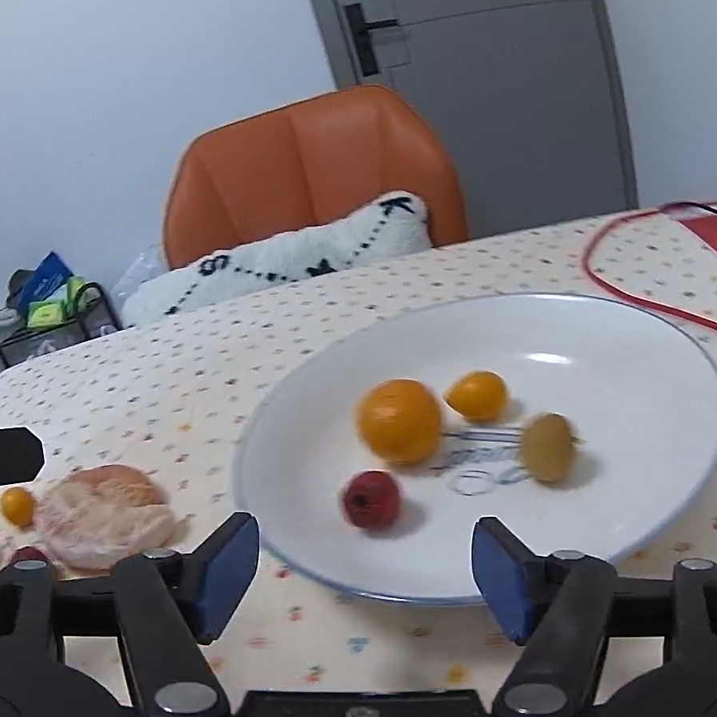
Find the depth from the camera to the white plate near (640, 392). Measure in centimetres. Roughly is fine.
approximately 25 centimetres
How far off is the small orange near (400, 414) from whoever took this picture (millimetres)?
approximately 253 millimetres
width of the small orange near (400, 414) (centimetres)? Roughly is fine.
approximately 4 centimetres
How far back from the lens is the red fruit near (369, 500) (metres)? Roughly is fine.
approximately 0.23 metres
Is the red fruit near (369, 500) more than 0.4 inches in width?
yep
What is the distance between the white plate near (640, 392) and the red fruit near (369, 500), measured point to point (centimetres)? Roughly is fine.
approximately 13 centimetres
